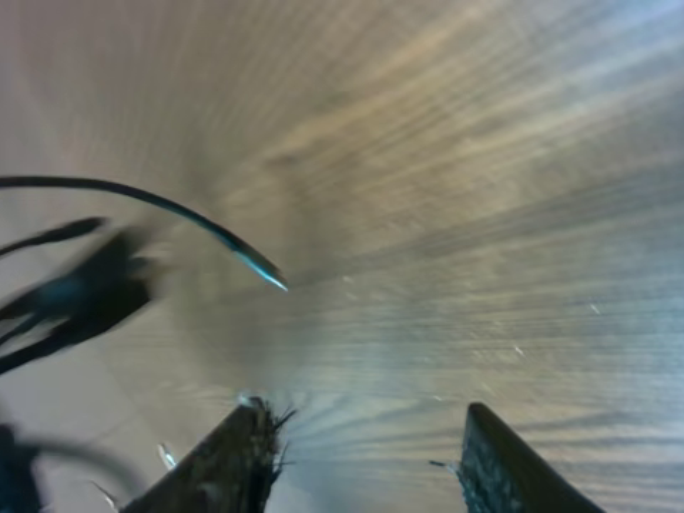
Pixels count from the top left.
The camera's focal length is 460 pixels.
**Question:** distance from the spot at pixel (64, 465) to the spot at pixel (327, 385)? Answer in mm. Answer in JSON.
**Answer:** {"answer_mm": 660}

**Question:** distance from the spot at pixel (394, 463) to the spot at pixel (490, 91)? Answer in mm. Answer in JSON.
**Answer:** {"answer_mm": 252}

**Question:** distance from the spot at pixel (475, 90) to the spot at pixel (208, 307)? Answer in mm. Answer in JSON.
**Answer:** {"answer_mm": 312}

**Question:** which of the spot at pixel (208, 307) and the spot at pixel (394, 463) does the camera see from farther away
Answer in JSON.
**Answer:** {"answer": "spot at pixel (208, 307)"}

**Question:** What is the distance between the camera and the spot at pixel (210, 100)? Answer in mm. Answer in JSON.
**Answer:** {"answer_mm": 271}

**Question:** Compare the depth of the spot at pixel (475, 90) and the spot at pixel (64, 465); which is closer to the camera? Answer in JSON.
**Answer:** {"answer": "spot at pixel (475, 90)"}

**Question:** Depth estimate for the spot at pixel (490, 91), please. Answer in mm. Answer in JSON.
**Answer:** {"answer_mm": 154}

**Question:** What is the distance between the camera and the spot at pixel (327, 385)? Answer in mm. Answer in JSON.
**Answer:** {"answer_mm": 327}

